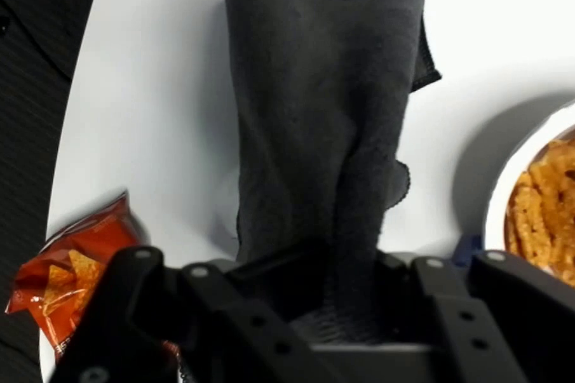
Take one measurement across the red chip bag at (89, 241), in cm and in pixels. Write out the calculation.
True size ≈ 11.4 cm
Edge pixels: (34, 320), (124, 193)
Size in the image = √((124 − 34)² + (320 − 193)²) = 156 px
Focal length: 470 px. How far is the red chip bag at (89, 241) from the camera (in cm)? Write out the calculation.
Depth = focal length × true size / size in the image = 470 × 11.4 / 156 = 34.3 cm
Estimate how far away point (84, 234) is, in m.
0.326
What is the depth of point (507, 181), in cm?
24.6
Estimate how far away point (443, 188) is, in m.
0.311
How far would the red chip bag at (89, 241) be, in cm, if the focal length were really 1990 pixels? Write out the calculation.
Depth = focal length × true size / size in the image = 1990 × 11.4 / 156 = 145.4 cm
